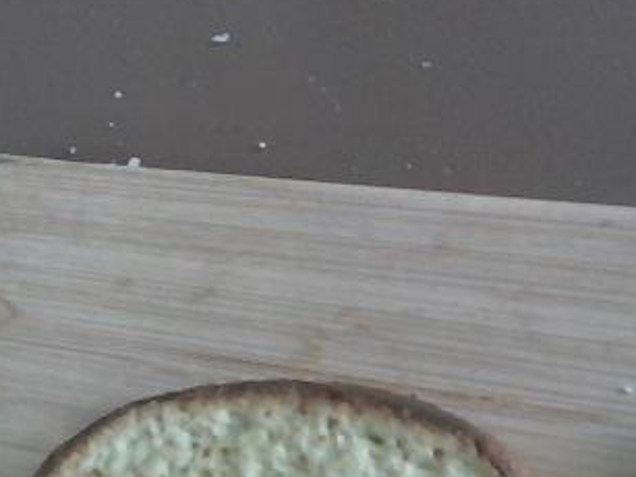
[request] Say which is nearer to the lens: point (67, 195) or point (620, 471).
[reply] Should be point (620, 471).
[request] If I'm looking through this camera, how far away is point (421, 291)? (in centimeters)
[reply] That's 18 cm.
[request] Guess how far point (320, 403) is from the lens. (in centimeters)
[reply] 17 cm or so.
